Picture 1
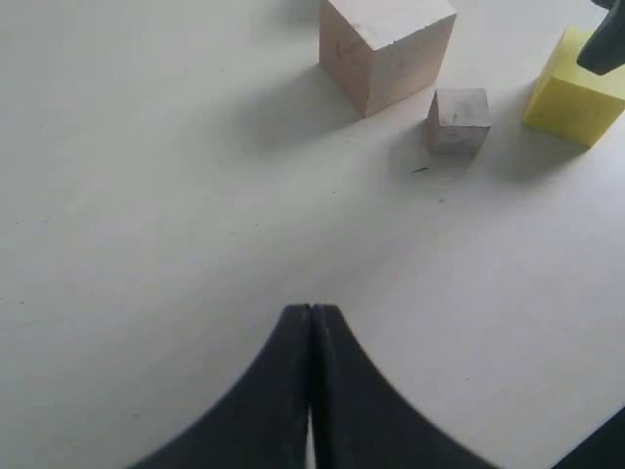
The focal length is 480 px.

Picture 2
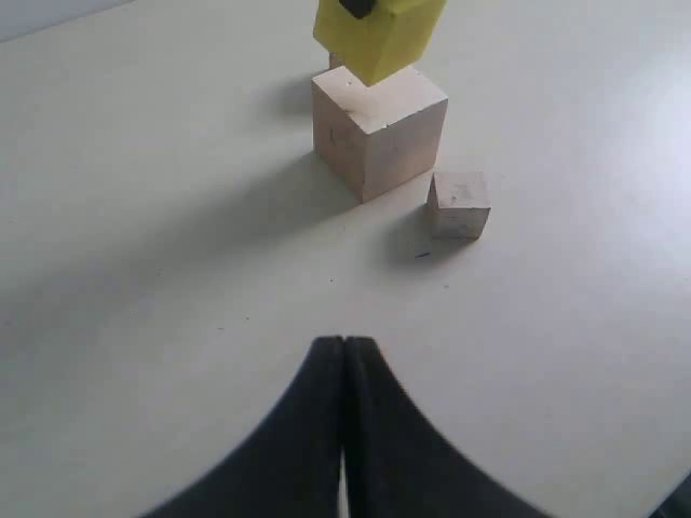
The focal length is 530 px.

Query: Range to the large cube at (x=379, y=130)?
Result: About 39.6 cm
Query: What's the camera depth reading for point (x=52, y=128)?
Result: About 50.6 cm
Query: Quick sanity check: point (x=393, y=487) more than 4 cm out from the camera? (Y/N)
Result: Y
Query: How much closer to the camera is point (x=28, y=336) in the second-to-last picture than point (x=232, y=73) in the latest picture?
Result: 21.3 cm
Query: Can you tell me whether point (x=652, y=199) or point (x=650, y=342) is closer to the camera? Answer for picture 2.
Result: Point (x=650, y=342)
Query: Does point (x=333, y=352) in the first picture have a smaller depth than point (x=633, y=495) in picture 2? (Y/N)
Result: Y
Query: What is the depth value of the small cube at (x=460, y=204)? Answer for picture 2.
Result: About 40.6 cm
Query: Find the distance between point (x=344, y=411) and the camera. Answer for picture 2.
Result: About 9.8 cm
